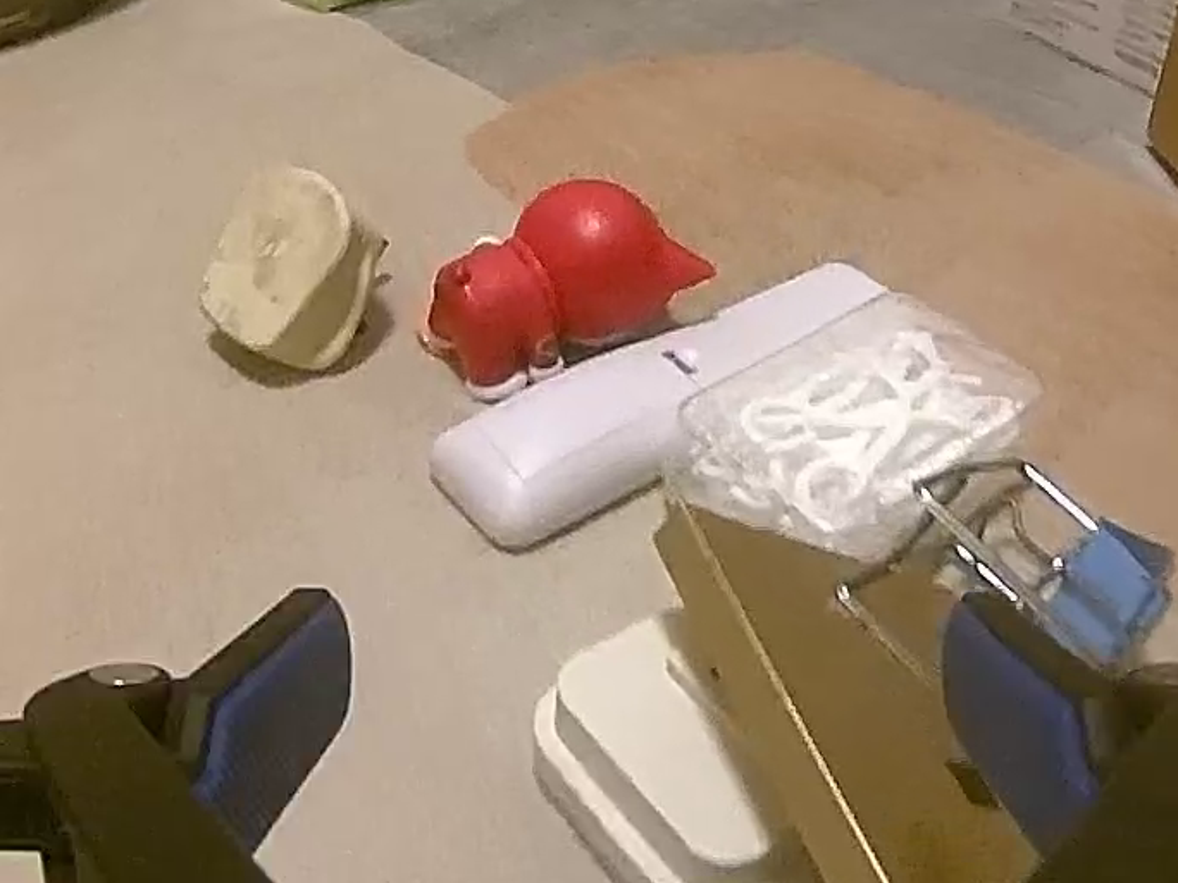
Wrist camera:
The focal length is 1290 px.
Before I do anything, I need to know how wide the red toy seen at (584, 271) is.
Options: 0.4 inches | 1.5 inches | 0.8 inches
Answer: 1.5 inches
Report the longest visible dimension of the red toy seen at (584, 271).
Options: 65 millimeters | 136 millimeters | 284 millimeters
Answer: 65 millimeters
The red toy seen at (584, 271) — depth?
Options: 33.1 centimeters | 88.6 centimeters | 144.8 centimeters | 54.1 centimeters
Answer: 33.1 centimeters
